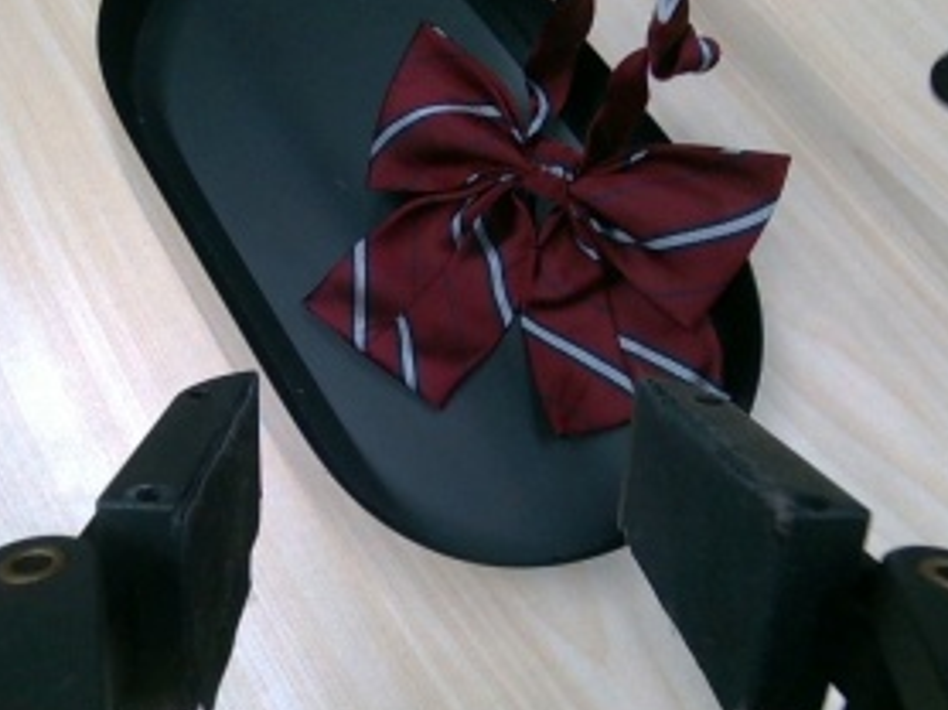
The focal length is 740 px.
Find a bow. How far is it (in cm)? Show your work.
Pixel: (554, 274)
Edge pixels: (375, 131), (738, 268)
Apparent size = √((738 − 375)² + (268 − 131)²) = 388 px
True size ≈ 12.8 cm
Depth = focal length × true size ÷ apparent size = 740 × 12.8 ÷ 388 = 24.4 cm
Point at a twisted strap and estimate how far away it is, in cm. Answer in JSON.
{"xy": [618, 104], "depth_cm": 21.9}
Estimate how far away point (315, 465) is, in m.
0.262
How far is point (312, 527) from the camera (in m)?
0.257
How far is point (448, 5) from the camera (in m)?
0.300
